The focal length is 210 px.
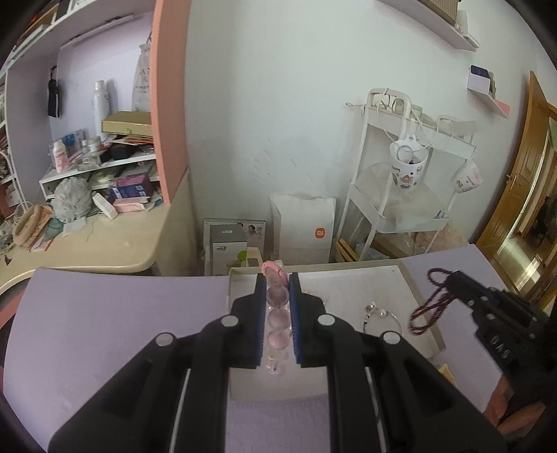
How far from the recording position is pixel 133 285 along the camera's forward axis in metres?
0.276

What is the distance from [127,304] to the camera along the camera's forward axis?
0.814ft

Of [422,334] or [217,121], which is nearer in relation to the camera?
[422,334]

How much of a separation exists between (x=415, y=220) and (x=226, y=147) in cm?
62.0

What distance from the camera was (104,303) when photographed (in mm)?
237

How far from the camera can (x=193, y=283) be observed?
0.300m

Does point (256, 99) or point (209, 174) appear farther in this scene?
point (209, 174)

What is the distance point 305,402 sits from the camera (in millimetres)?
181

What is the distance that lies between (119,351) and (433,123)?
2.521 ft

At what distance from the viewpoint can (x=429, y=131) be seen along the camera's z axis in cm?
39.7

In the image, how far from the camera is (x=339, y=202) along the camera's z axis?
0.869m

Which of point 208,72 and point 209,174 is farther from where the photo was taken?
point 209,174

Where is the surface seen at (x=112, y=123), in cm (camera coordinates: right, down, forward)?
(-42.9, -27.2, 38.4)

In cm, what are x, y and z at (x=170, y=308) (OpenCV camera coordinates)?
(-15.1, 11.4, 25.9)

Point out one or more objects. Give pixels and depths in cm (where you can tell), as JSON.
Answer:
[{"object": "wooden door", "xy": [522, 194]}, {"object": "white rolling cart", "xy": [400, 174], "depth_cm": 43.3}, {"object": "cluttered beige desk", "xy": [104, 244], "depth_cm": 34.5}]

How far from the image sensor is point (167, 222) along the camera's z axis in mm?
443

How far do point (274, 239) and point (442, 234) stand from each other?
91.2cm

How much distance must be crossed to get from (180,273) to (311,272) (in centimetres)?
39.6
